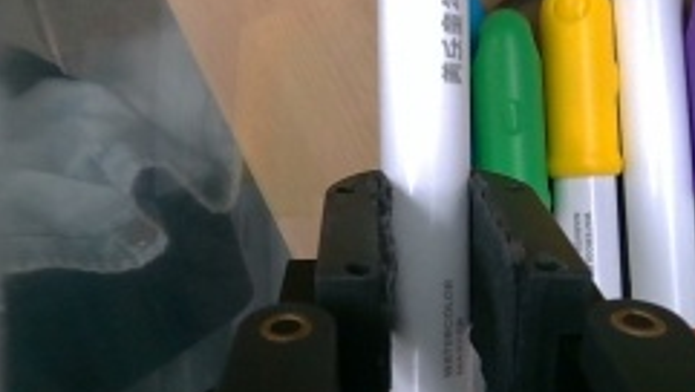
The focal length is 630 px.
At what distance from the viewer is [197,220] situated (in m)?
0.203

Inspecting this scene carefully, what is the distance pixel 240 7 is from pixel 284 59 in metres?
0.023

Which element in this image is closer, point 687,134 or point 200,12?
point 687,134

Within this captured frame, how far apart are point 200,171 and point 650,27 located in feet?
0.445

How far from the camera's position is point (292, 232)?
19.2 cm

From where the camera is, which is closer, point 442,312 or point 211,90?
point 442,312

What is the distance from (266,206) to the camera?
0.195m

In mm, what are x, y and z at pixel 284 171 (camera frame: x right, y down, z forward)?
(-19, -8, 192)

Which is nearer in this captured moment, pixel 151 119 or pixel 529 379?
pixel 529 379

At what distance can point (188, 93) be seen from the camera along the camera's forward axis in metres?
0.205

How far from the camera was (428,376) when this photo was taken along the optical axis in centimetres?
9.7

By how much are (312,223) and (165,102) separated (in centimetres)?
6.5

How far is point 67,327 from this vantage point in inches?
8.91

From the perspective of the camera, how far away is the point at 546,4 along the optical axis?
0.465 ft

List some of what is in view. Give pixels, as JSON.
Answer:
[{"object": "blue-capped marker", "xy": [422, 50]}]

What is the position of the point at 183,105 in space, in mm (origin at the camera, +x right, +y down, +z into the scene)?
(-53, -30, 205)

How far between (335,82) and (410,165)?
0.295 feet

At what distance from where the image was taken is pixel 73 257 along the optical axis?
8.81 inches
